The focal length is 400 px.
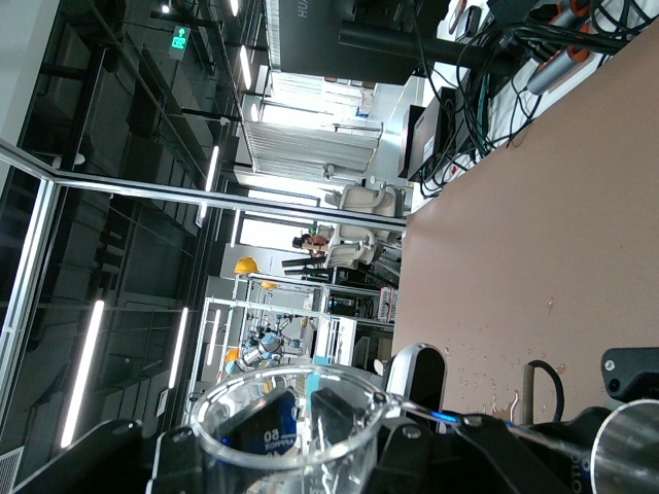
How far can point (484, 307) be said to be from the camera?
70.0 cm

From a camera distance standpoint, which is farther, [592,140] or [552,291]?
[552,291]

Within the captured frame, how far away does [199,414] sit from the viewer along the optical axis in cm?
11.3

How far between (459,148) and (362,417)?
2.779 feet

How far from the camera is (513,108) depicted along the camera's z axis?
710 millimetres

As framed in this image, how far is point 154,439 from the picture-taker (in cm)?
11.1

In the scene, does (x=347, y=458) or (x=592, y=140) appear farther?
(x=592, y=140)

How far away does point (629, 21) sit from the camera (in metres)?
0.460

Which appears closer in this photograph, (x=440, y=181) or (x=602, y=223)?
(x=602, y=223)

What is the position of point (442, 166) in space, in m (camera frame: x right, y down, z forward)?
(0.280, -0.210, 1.011)

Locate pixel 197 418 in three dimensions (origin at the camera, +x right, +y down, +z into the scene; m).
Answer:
(-0.038, 0.048, 0.111)

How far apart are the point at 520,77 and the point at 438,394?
641 mm

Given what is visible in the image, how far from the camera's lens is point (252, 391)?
13.8 centimetres

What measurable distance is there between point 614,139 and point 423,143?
26.72 inches

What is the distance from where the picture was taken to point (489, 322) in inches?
26.39

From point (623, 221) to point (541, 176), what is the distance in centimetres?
18.5

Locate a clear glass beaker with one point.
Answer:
(299,418)

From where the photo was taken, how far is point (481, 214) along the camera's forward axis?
76.5 centimetres
